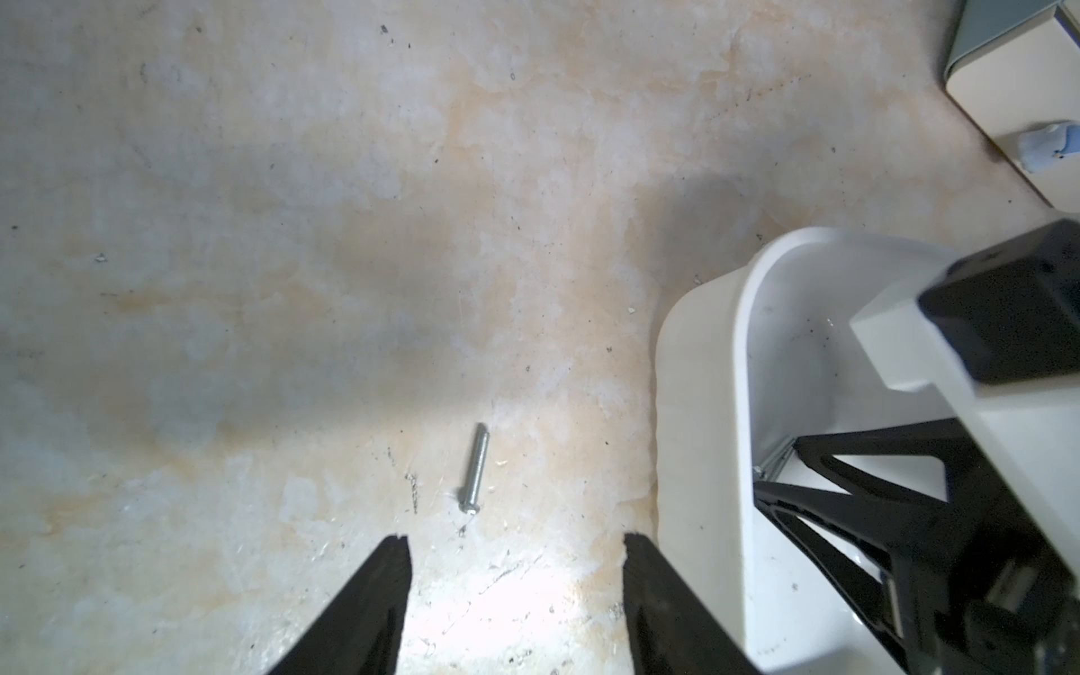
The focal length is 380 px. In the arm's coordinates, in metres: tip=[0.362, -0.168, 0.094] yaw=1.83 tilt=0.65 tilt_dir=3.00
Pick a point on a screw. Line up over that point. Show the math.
Screw: at (470, 493)
Where the gripper would land: (478, 479)
Offset right in the image ≈ -0.003 m
Offset up in the image ≈ -0.006 m
Image right, in the arm's axes = (cos(yaw), sin(yaw)) = (cos(1.83), sin(1.83)) = (-0.256, 0.967)
Image up, in the arm's axes = (-sin(yaw), cos(yaw)) = (-0.967, -0.256)
Move = offset right × image right + offset up × image up = -0.003 × (-0.256, 0.967) + (-0.006) × (-0.967, -0.256) = (0.007, -0.001) m
Target = tip + move = (0.362, -0.168) + (0.007, -0.001) = (0.369, -0.169) m
Distance to move = √(0.007² + (-0.001)²) = 0.007 m
Lined up before moving (within 0.02 m)? 0.007 < 0.02, so yes
